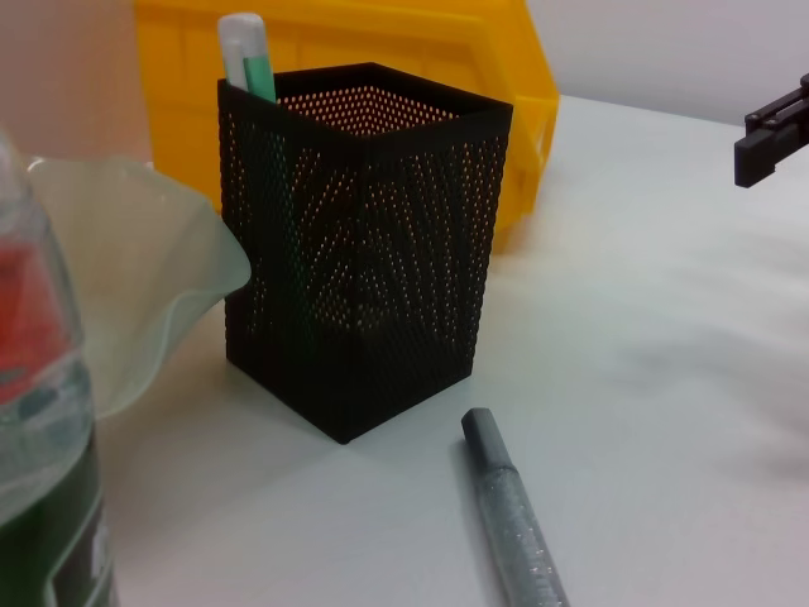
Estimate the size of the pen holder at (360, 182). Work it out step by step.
True size ≈ 13.7 cm
Opposite edges: (364, 65), (373, 426)
Apparent size = sqrt((373 - 364)^2 + (426 - 65)^2) = 361 px
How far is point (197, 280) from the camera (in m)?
0.269
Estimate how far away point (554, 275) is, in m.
0.399
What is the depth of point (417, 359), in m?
0.279
